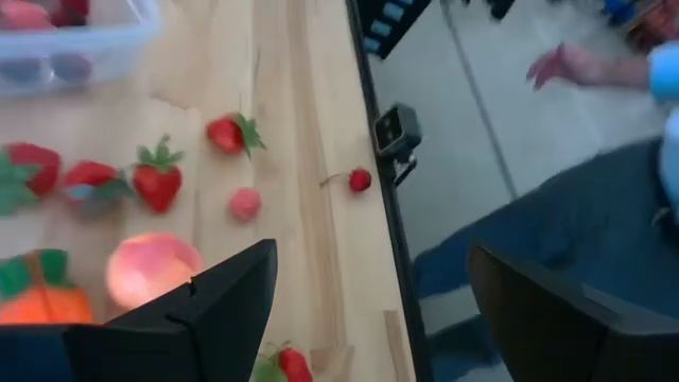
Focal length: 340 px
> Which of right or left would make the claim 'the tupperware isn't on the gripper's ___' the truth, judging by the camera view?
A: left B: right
B
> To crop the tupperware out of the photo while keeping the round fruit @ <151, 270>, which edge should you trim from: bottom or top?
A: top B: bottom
A
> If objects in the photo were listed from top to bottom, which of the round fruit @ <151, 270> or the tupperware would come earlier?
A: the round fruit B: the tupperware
B
